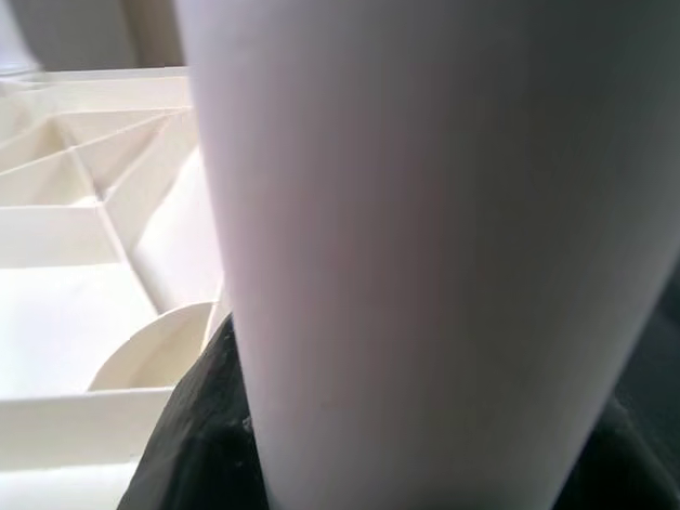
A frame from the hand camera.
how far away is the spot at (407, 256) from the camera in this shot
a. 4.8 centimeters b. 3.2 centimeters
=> a.
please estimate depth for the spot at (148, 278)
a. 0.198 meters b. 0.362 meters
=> a.
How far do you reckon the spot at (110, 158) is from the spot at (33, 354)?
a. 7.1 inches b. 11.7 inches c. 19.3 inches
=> a.
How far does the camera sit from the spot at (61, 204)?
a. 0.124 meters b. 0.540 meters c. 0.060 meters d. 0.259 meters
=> d.
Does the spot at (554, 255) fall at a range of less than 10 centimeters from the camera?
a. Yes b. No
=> a.
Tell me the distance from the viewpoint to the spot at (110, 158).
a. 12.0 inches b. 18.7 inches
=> a.
